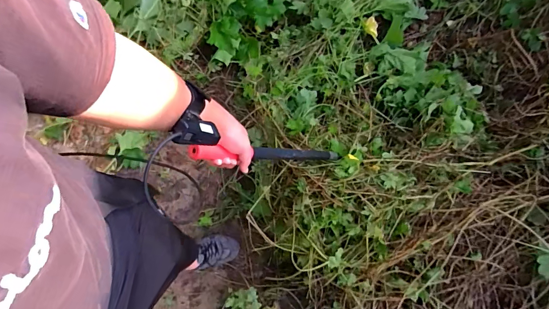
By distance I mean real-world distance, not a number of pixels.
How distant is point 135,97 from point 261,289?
37.56 inches

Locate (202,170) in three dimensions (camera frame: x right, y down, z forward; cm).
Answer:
(-28.5, 6.4, 137.2)

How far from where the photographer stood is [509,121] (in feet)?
3.53

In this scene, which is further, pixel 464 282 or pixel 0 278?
pixel 464 282

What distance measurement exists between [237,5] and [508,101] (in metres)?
1.07

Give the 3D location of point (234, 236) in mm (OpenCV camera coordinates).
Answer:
(-146, 300, 1275)

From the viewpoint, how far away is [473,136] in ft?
3.13

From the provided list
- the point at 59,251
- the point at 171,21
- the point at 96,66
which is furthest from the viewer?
the point at 171,21

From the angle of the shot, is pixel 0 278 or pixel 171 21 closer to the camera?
pixel 0 278

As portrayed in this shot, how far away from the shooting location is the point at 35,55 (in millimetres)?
245

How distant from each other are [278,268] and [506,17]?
1185 mm

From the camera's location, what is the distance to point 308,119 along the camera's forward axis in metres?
1.08

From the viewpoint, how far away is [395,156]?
904 millimetres

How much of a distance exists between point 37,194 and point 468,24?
148.3cm

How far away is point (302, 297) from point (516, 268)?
62.0 cm

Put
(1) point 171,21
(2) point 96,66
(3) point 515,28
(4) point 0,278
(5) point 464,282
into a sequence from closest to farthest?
(4) point 0,278, (2) point 96,66, (5) point 464,282, (3) point 515,28, (1) point 171,21

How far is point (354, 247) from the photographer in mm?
902

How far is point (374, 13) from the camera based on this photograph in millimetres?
1321

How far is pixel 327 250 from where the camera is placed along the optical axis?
2.966 ft

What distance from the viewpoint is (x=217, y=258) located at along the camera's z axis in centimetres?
119.5

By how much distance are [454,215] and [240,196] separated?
71.3 centimetres

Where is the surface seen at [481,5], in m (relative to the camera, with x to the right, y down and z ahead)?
(0.749, -0.540, 1.294)

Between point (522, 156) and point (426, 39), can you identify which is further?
point (426, 39)
